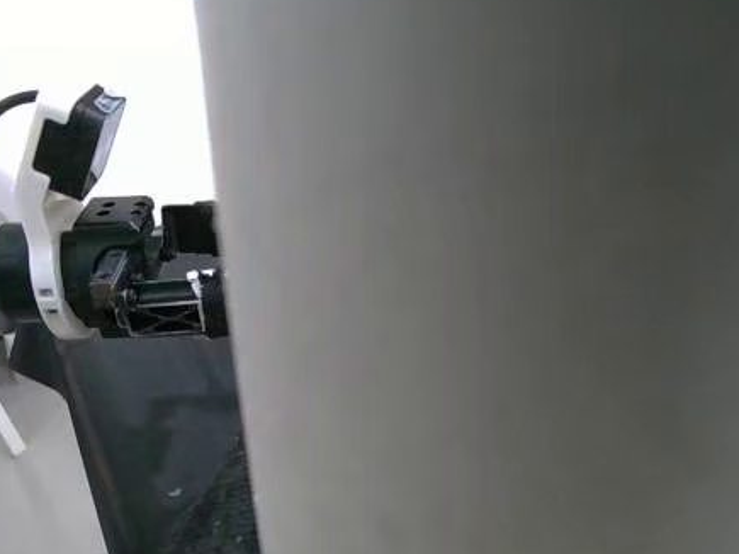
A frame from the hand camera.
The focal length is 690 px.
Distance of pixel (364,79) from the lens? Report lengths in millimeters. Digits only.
46

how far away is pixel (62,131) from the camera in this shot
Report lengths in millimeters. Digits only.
266

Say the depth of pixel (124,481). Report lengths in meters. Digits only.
0.343

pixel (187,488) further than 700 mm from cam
No.

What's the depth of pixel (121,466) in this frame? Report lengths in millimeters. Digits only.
354

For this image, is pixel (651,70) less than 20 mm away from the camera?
No.

